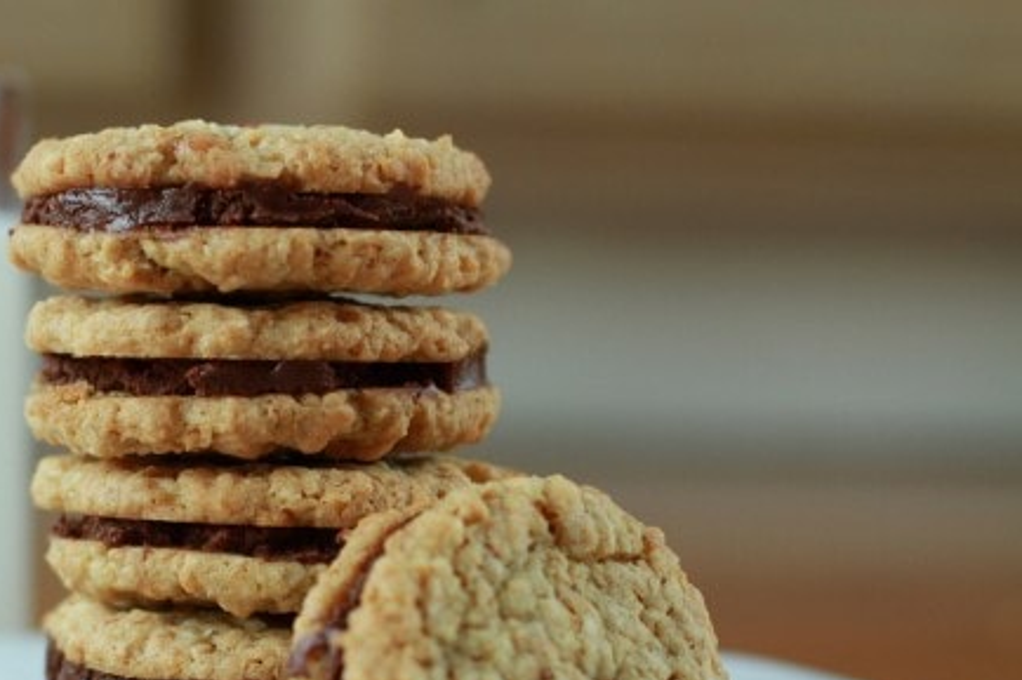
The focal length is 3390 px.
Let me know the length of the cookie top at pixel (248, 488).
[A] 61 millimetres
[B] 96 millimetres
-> A
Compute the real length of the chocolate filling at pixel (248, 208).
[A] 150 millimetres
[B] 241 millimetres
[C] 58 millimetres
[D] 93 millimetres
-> C
